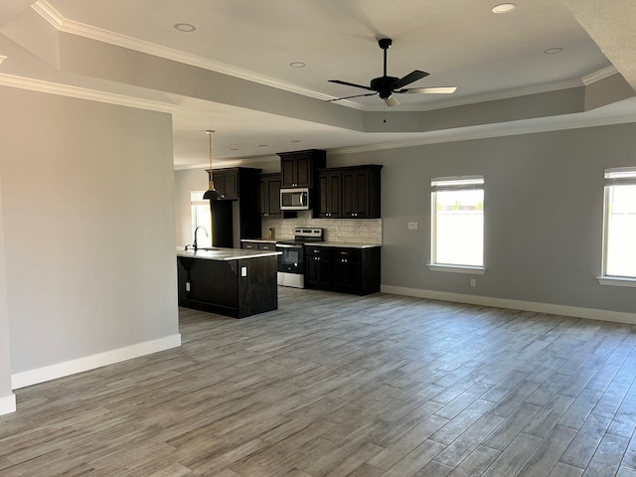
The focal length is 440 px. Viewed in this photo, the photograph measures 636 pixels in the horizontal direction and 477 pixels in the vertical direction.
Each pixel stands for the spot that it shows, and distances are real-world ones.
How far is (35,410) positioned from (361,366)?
2763 millimetres

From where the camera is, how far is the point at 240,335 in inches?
213

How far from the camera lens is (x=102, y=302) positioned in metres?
4.40

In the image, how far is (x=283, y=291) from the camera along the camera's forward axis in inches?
329

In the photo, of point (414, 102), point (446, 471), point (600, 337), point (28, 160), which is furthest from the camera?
point (414, 102)

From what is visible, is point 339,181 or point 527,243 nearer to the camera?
point 527,243

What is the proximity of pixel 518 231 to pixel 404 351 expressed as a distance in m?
3.06

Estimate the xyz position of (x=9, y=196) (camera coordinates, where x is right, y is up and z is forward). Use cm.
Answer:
(-265, 36, 378)

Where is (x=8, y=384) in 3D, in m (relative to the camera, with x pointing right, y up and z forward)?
(-2.36, -1.11, 3.36)

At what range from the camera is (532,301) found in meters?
6.51

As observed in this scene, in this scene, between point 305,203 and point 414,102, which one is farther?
point 305,203

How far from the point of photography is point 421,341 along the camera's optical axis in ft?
16.8

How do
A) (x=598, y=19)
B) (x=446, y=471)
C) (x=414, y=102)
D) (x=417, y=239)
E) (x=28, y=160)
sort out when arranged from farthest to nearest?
(x=417, y=239)
(x=414, y=102)
(x=28, y=160)
(x=446, y=471)
(x=598, y=19)

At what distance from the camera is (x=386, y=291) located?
8086 millimetres

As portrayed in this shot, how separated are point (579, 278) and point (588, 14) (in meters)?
4.87

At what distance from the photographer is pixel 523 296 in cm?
659

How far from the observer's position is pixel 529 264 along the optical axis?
6.51 meters

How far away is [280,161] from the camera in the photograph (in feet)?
30.5

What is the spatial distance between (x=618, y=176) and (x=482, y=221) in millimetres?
1873

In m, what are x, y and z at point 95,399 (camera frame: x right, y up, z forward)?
(-1.82, -1.32, 3.61)

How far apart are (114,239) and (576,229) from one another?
5.85 m

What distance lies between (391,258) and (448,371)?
13.0ft
